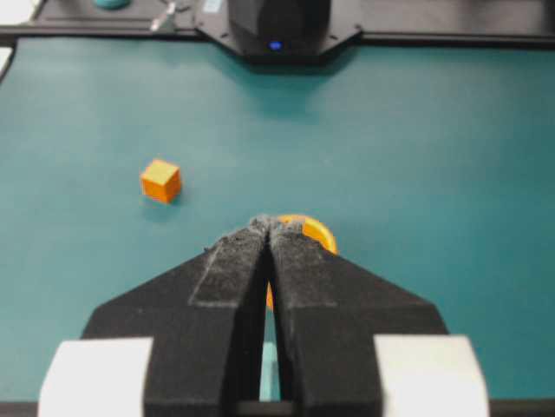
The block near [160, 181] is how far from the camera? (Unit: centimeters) approx. 48.8 cm
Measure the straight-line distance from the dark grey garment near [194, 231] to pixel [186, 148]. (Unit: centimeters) no dark grey garment visible
